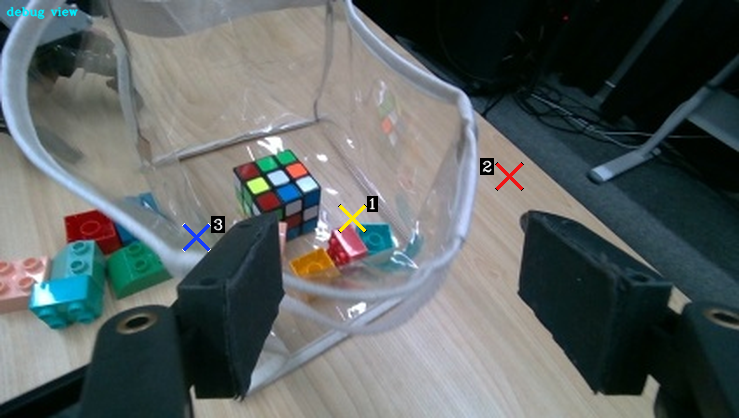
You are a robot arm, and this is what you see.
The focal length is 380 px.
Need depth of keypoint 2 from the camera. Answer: 475 mm
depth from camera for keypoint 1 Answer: 383 mm
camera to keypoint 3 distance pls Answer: 331 mm
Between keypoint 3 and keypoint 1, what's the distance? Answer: 145 mm
